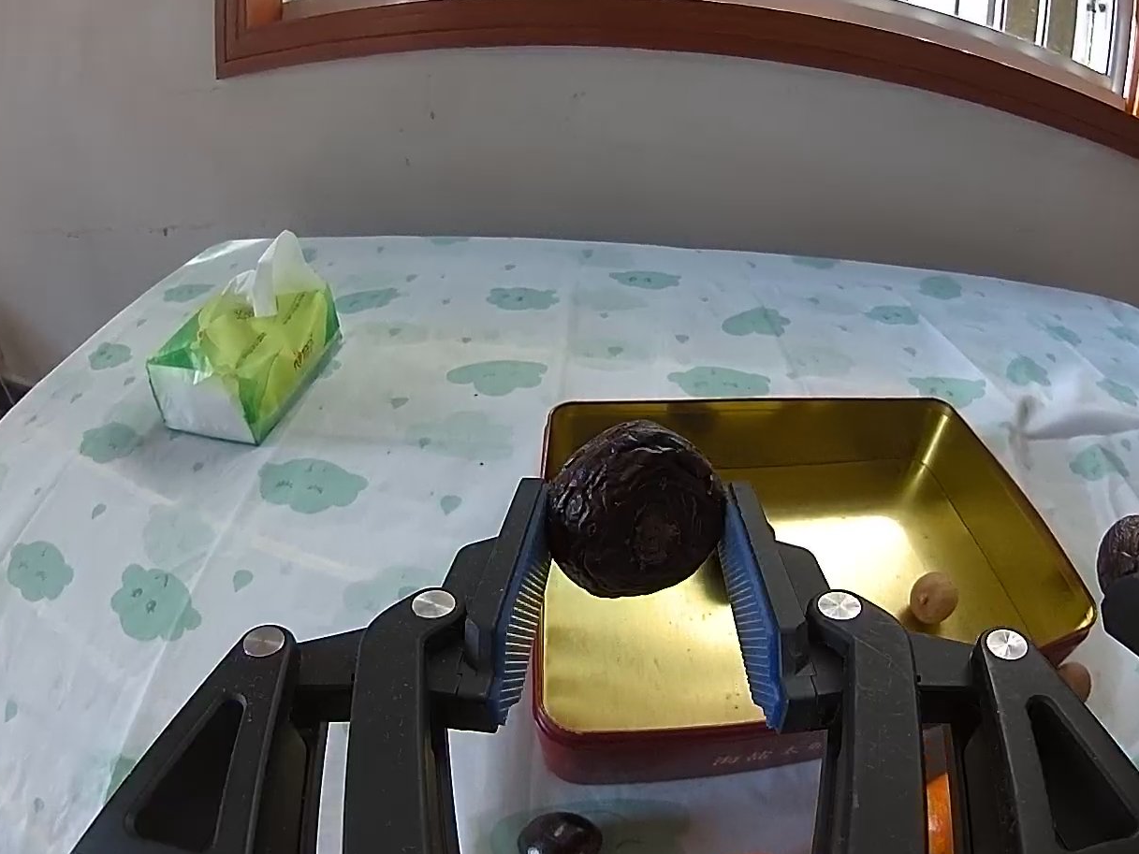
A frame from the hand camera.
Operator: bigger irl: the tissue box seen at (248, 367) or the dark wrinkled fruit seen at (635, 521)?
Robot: The tissue box.
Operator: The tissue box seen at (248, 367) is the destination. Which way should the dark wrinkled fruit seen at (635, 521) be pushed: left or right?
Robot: Left.
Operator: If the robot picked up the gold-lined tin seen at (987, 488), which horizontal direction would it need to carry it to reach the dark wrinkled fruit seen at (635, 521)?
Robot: Left.
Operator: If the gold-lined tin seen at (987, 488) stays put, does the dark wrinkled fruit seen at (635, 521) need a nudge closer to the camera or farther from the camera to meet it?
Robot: Farther.
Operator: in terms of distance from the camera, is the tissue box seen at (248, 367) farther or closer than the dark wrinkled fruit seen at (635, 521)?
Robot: Farther.
